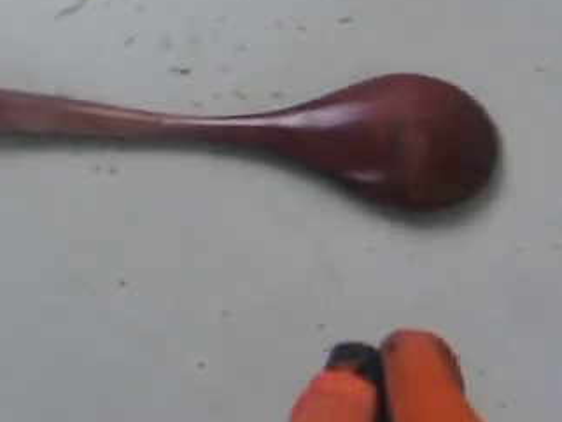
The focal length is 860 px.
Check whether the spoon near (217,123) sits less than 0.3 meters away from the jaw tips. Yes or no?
Yes
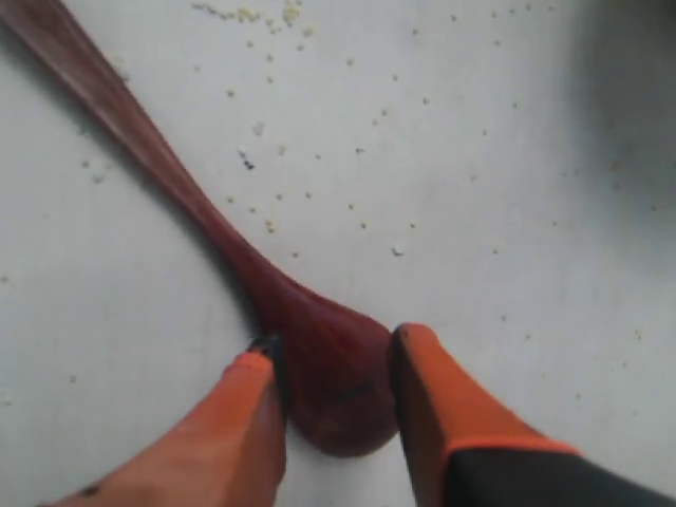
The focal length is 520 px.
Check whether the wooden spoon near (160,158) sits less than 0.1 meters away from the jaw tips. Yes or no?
Yes
